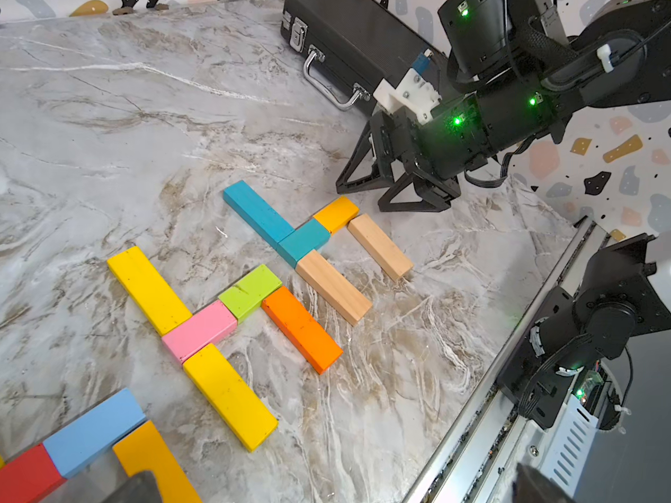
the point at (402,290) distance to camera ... 42.8 centimetres
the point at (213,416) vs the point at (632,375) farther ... the point at (632,375)
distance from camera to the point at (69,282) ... 31.9 centimetres
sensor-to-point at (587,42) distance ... 27.4 centimetres
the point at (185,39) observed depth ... 58.0 centimetres
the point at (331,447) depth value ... 30.4 centimetres
